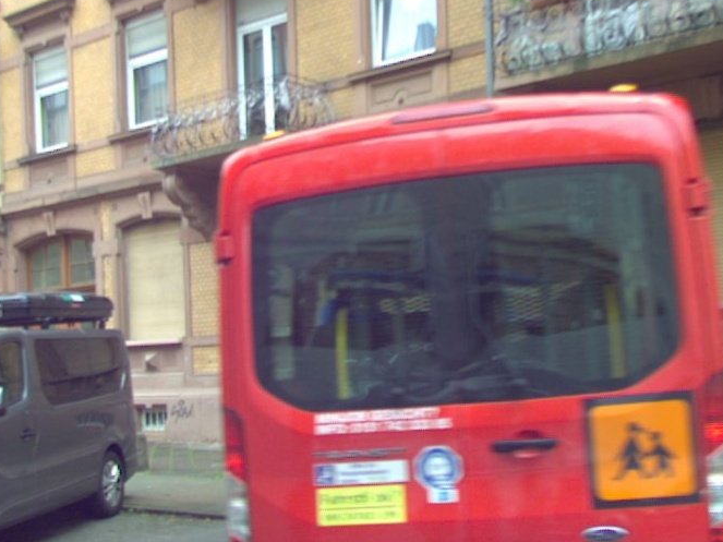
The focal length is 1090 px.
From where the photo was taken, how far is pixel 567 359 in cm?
393

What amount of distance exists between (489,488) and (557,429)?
32cm

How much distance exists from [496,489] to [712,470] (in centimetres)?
74

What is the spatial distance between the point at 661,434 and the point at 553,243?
0.77 m

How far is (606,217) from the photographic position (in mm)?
4056

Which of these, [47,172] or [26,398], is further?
[47,172]

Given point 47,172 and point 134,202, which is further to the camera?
point 47,172

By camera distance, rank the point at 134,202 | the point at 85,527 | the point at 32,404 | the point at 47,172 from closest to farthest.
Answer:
the point at 32,404
the point at 85,527
the point at 134,202
the point at 47,172

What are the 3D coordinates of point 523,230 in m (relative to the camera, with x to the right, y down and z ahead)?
(0.58, -0.14, 4.10)

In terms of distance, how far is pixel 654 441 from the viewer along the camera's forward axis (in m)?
3.97

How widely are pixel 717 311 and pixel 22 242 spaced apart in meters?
19.2

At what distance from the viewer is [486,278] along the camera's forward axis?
13.5ft

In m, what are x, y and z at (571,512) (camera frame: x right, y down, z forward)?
(0.74, 0.83, 3.91)

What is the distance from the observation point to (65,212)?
2075cm

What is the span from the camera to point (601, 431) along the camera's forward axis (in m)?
3.98

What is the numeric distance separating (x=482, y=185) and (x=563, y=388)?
2.54ft

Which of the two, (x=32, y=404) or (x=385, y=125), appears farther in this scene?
(x=32, y=404)

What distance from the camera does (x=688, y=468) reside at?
13.0ft

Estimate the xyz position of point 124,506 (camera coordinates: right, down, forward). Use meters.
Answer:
(-2.51, 2.44, 11.24)

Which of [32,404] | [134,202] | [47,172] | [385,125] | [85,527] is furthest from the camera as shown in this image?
[47,172]

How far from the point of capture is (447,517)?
156 inches

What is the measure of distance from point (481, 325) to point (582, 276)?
40cm

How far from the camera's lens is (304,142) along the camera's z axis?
4.28 meters
